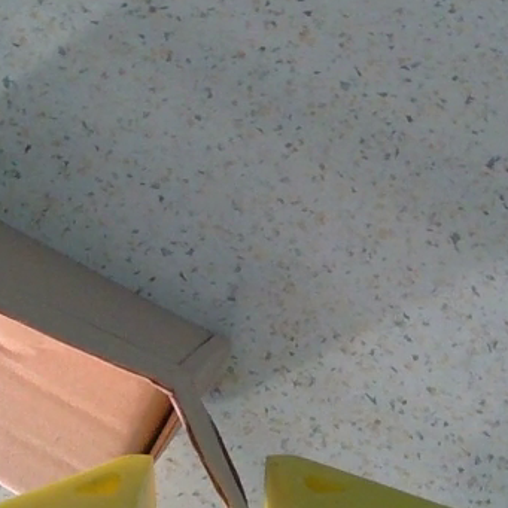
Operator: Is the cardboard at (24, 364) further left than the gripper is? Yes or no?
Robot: yes
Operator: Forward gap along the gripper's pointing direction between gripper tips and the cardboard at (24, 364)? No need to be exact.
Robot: 4 centimetres
